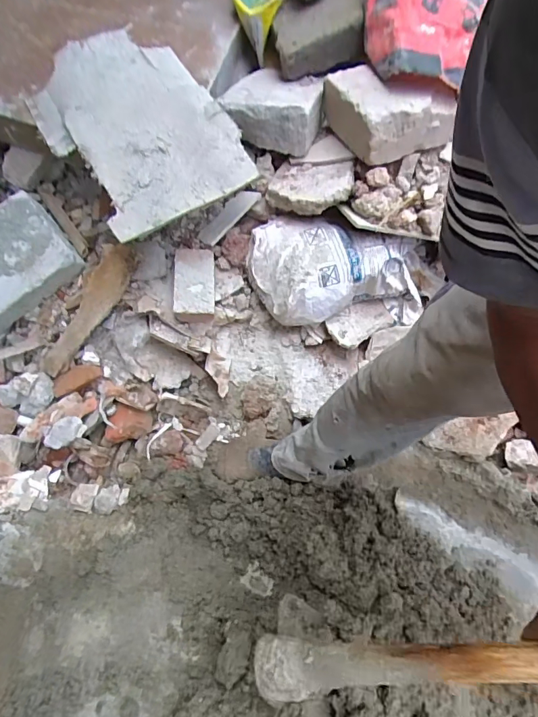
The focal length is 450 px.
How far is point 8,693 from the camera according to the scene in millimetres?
710

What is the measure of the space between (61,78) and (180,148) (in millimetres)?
259

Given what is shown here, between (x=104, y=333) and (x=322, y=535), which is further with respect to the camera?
(x=104, y=333)

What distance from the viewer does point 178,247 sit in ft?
3.243

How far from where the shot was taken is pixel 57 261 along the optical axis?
918 mm

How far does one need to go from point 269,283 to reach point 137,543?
59.4 centimetres

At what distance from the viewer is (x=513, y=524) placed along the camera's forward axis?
3.117 feet

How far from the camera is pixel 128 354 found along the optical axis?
36.82 inches

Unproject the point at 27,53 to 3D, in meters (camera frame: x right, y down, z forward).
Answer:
(-0.492, -0.622, 0.909)

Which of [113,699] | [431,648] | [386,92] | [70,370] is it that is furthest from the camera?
[70,370]

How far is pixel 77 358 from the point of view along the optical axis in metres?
0.955

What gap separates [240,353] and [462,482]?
1.879ft

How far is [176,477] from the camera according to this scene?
0.912m

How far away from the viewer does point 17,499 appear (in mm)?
872

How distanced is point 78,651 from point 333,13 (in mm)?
1298

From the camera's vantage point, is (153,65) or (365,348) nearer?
(153,65)

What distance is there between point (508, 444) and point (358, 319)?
44.5cm

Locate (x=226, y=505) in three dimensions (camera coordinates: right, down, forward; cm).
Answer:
(-8.8, 30.3, 92.0)

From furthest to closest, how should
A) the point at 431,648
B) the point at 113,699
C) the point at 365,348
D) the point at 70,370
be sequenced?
1. the point at 365,348
2. the point at 70,370
3. the point at 113,699
4. the point at 431,648

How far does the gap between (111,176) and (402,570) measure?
913mm

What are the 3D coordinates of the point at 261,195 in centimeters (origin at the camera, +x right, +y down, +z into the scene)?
(-1.7, -35.8, 97.9)

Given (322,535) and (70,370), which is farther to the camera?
(70,370)

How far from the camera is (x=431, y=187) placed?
916 mm
